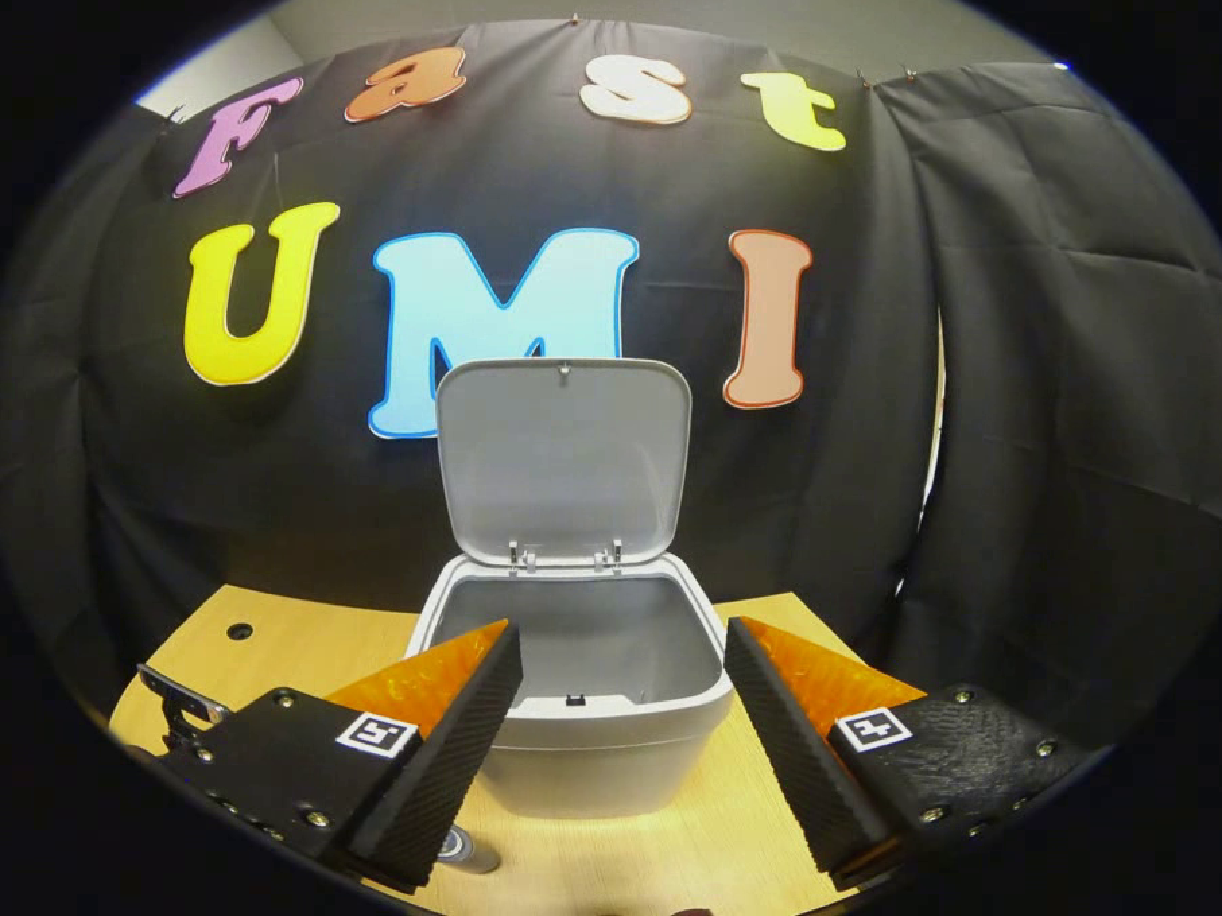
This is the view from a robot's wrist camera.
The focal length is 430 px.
**The lid located at (558, 429): how wide?**
Around 183 mm

**What's the range from the camera to the lid located at (558, 429)?**
Around 304 mm

